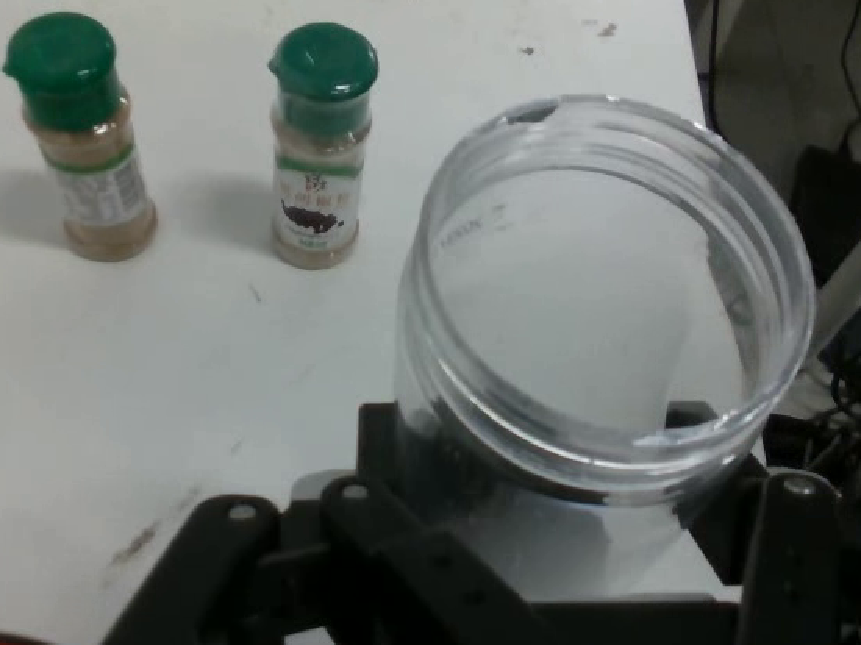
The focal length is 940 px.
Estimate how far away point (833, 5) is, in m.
1.366
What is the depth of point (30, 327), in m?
0.384
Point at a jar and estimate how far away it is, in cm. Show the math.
Location: (324, 63)
Edge pixels: (275, 146), (364, 146)
Span in pixels = 364 - 275 = 89 px
Physical span ≈ 3.3 cm
Depth = focal length · physical span / span in pixels = 940 · 3.3 / 89 = 34.9 cm
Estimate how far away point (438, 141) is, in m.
0.451
